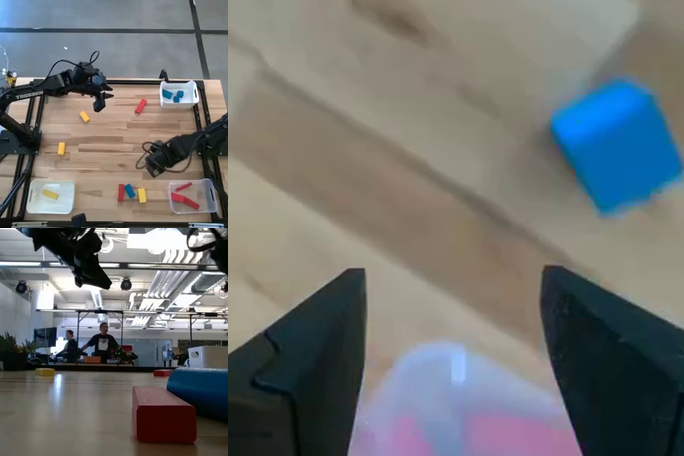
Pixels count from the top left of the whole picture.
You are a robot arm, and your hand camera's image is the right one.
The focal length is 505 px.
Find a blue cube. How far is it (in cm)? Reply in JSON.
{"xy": [617, 143], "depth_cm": 15.7}
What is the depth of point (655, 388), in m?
0.06
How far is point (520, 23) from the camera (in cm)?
17.6
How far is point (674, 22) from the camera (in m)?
0.17
